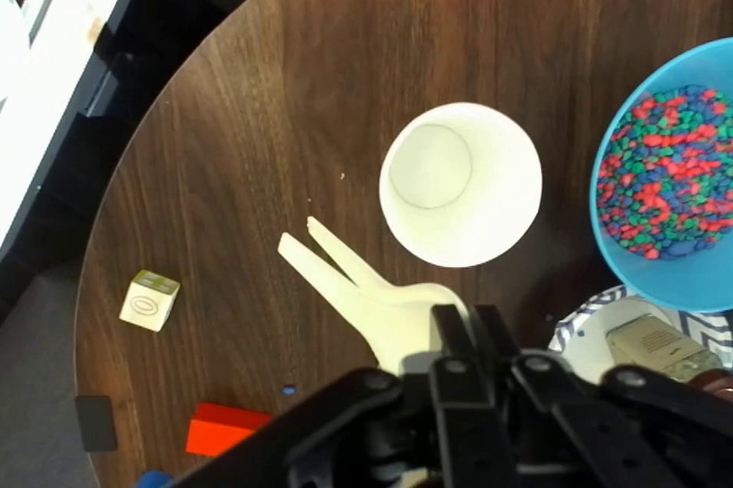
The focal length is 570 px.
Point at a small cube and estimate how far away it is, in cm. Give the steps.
Pixel: (149, 302)
Opposite edges: (139, 327), (158, 274)
Apparent size = sqrt((158 - 139)**2 + (327 - 274)**2) = 56 px
Physical size ~ 4.1 cm
Distance from the camera = focal length * physical size / apparent size = 570 * 4.1 / 56 = 41.7 cm
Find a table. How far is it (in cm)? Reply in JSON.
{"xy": [217, 206], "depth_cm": 41.7}
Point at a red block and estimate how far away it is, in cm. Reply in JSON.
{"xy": [224, 429], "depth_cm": 44.3}
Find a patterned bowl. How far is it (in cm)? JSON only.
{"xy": [586, 348], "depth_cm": 45.8}
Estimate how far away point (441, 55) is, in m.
0.396
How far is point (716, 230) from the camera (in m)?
0.436
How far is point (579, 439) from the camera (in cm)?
9.5
